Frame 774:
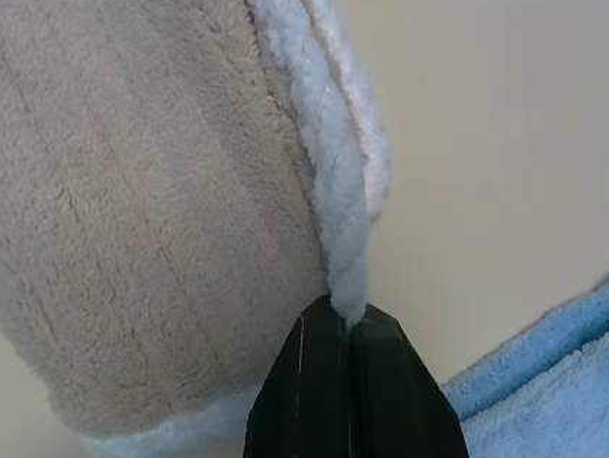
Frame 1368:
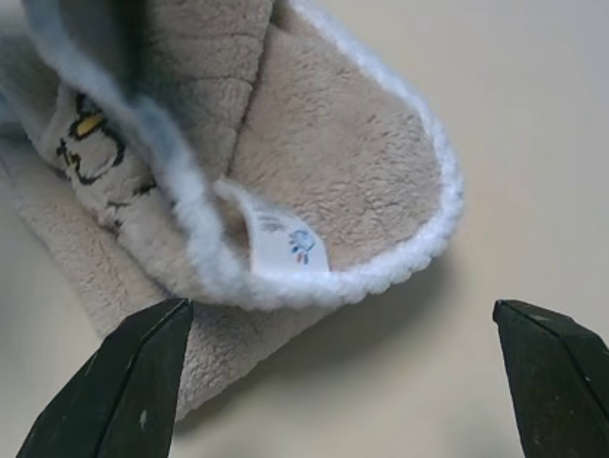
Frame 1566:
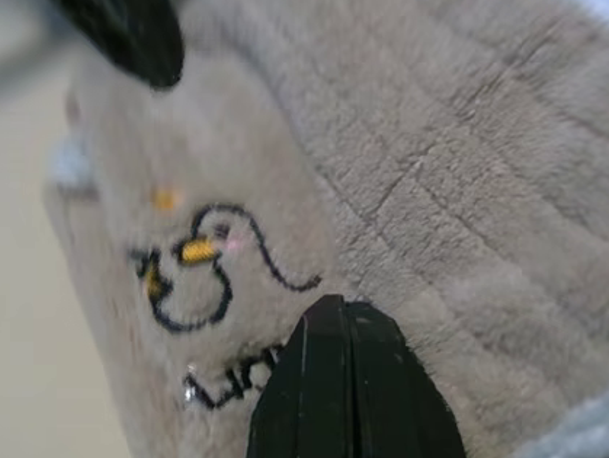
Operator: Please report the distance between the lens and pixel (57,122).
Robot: 16.4 cm
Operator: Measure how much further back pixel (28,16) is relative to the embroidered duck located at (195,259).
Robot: 7.0 cm
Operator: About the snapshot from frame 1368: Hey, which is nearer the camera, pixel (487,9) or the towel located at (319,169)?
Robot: the towel located at (319,169)
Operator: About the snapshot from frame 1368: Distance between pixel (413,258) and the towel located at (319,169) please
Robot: 4.4 cm
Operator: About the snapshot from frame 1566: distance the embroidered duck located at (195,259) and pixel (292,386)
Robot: 4.2 cm
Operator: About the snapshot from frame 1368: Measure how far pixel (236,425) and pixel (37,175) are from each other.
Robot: 10.0 cm
